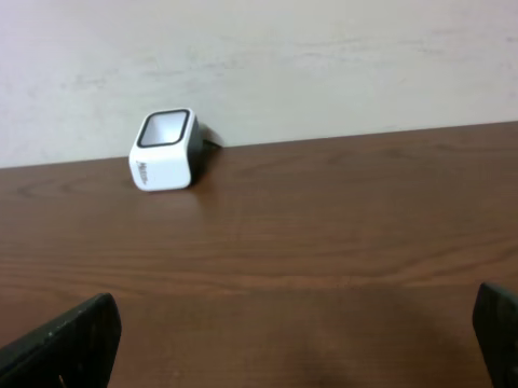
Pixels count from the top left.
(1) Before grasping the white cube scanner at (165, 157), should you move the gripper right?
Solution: No.
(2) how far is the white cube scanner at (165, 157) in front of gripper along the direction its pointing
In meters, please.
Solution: Roughly 0.378 metres.
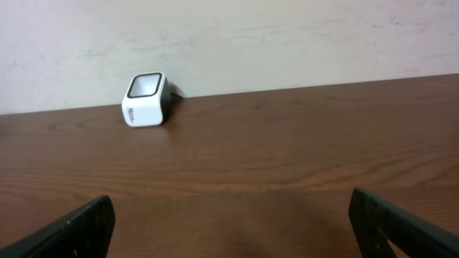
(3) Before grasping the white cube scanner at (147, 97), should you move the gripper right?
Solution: No.
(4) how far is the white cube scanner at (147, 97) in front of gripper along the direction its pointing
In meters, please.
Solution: Roughly 0.391 metres.
